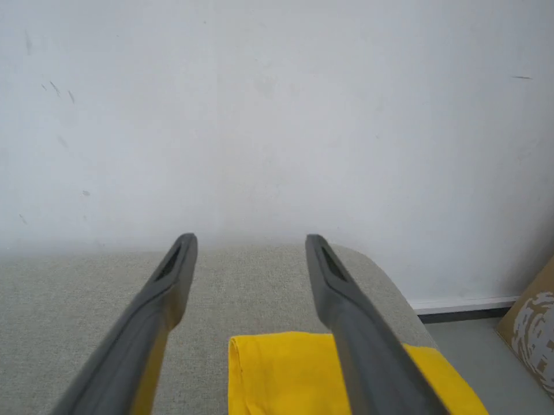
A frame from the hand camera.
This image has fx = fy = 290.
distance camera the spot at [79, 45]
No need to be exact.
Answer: 33 cm
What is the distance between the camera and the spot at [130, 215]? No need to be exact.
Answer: 47 cm
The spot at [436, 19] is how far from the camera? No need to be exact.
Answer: 39 cm
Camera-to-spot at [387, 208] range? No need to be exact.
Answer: 55 cm
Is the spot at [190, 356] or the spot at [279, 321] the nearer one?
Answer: The spot at [190, 356]
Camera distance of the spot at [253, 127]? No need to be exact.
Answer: 43 cm
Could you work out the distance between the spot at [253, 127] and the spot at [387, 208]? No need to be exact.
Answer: 30 cm
